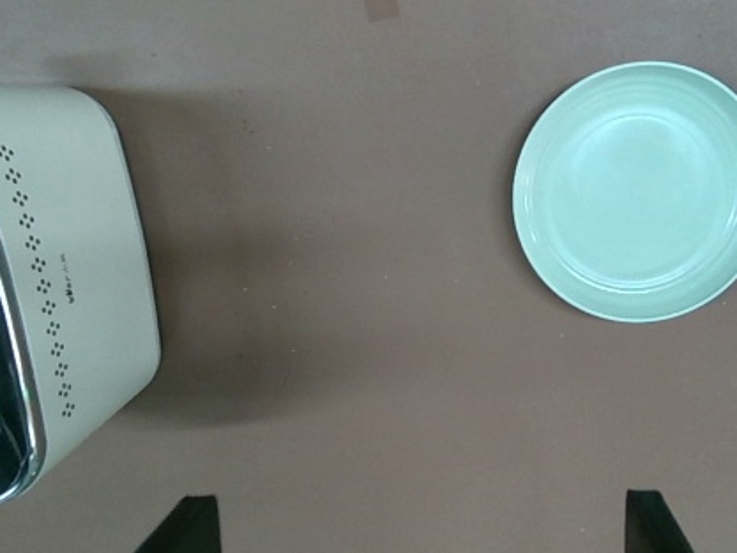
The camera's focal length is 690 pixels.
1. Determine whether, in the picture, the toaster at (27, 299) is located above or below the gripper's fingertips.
Above.
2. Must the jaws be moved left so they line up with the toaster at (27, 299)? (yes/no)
Yes.
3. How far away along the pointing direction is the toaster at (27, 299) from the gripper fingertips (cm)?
23
